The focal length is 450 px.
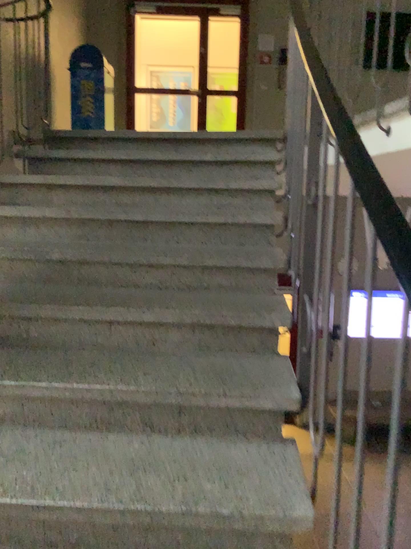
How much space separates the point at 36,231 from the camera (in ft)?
7.42

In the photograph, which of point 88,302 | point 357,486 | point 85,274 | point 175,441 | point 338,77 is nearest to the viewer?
point 357,486

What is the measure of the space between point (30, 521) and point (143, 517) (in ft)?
0.94

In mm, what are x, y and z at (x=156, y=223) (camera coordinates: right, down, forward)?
(-247, -231, 2312)

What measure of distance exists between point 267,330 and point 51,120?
8.42 feet

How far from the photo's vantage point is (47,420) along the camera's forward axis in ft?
4.64

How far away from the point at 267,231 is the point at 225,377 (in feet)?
3.18

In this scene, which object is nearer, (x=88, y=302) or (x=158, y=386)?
(x=158, y=386)

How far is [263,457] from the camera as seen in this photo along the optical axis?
1286 millimetres

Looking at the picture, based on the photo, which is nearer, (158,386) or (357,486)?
(357,486)

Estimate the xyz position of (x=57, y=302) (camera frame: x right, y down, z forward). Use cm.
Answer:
(-59, 14, 183)

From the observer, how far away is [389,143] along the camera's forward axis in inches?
81.6

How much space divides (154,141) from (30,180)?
0.77m

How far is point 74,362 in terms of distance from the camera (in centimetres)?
154

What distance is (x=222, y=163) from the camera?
265 centimetres

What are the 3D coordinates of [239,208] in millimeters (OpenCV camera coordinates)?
(183, -314, 2361)

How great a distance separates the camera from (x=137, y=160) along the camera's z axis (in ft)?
9.01

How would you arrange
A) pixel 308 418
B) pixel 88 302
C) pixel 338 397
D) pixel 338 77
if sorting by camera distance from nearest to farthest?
pixel 338 397 < pixel 308 418 < pixel 88 302 < pixel 338 77

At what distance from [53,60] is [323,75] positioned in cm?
267

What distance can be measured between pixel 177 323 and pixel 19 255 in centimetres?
91

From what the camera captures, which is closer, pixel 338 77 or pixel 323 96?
pixel 323 96

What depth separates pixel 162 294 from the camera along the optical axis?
1.83 metres

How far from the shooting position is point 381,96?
211cm
